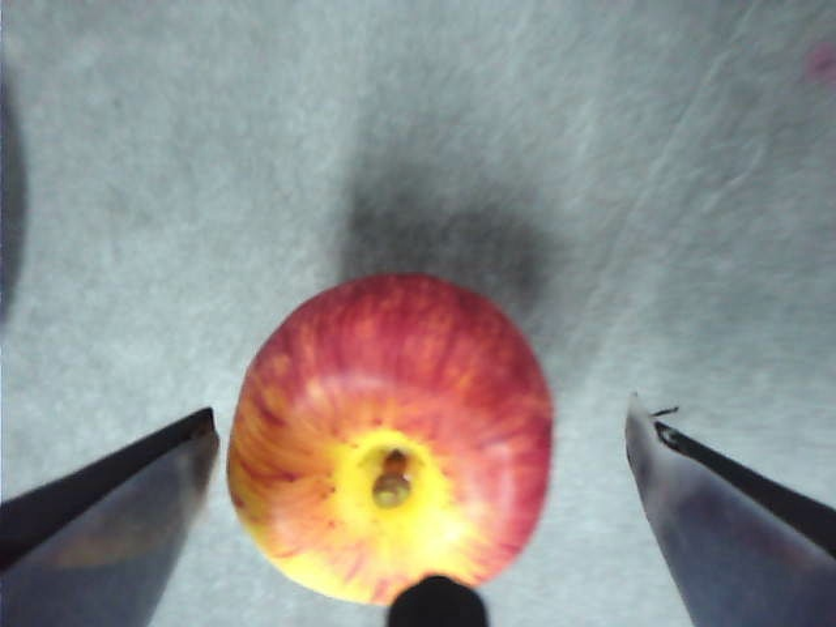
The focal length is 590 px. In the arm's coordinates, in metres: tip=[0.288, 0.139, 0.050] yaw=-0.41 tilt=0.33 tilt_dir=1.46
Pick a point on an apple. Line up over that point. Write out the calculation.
Apple: at (389, 444)
Spot straight below the gripper: (427, 425)
Gap right in the picture ≈ -0.005 m
Gap up in the picture ≈ 0.001 m
Picture right, in the arm's axes = (cos(yaw), sin(yaw)) = (cos(-0.41), sin(-0.41)) = (0.917, -0.399)
Picture up, in the arm's axes = (-sin(yaw), cos(yaw)) = (0.399, 0.917)
Move = gap right × picture right + gap up × picture up = -0.005 × (0.917, -0.399) + 0.001 × (0.399, 0.917) = (-0.004, 0.003) m
Goal = tip + move = (0.288, 0.139) + (-0.004, 0.003) = (0.284, 0.142) m
Length of the move = √((-0.004)² + 0.003²) = 0.005 m
Lined up already (within 0.02 m)? 0.005 < 0.02, so yes
